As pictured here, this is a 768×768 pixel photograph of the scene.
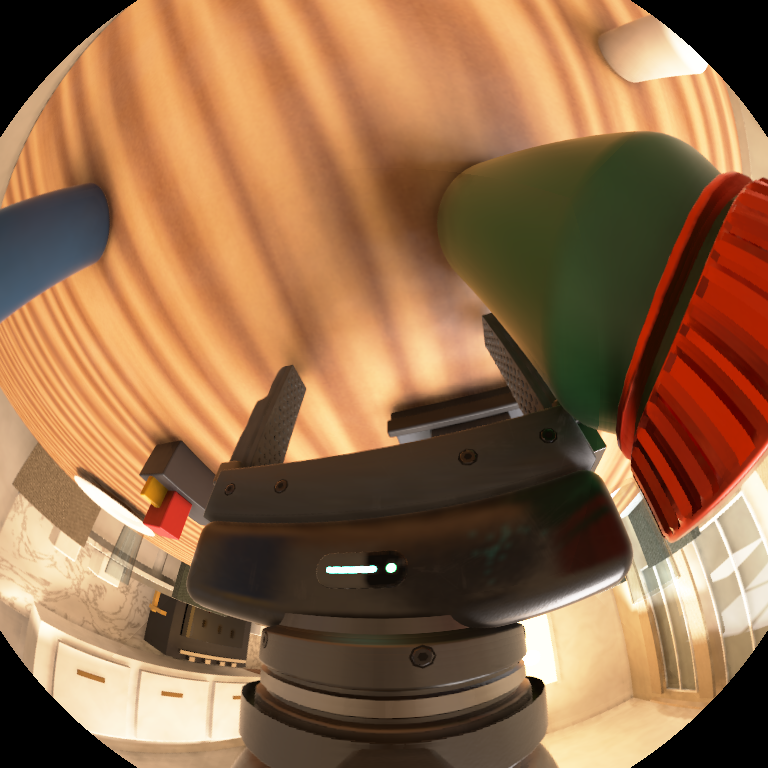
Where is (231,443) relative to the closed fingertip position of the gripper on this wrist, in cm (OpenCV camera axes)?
(-14.1, 7.1, 6.7)

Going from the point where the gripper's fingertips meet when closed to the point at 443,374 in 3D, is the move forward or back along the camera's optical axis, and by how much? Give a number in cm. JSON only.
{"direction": "forward", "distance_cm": 2.1}

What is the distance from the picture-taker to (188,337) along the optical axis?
0.154 metres

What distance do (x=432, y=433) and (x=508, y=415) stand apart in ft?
0.169

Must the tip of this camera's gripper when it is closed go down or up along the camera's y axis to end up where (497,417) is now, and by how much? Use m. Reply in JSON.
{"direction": "down", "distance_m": 0.039}

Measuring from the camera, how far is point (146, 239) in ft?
0.359

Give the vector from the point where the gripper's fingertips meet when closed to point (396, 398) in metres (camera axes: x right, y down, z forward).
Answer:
(0.007, 0.027, 0.033)

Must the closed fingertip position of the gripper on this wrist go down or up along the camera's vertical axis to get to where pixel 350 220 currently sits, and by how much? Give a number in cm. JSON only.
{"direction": "up", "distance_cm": 6.3}

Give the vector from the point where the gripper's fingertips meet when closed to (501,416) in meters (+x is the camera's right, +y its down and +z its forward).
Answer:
(0.074, 0.038, 0.013)

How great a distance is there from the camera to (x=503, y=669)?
0.026 m

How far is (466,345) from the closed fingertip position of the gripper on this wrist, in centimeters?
4.9

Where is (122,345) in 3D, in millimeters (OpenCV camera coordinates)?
(-218, -32, 154)

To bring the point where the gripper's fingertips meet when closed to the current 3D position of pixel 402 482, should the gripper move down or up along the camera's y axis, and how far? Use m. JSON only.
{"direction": "down", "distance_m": 0.040}

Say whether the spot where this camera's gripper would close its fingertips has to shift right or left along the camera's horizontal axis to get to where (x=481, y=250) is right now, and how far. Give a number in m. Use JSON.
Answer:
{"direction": "right", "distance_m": 0.024}

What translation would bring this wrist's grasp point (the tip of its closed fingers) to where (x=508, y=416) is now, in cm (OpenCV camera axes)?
(7.9, 3.8, 1.1)

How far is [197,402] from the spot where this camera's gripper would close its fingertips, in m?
0.163

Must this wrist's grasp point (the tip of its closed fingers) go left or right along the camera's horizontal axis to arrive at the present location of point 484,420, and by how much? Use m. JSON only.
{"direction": "right", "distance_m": 0.063}

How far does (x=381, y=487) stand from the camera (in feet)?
0.201
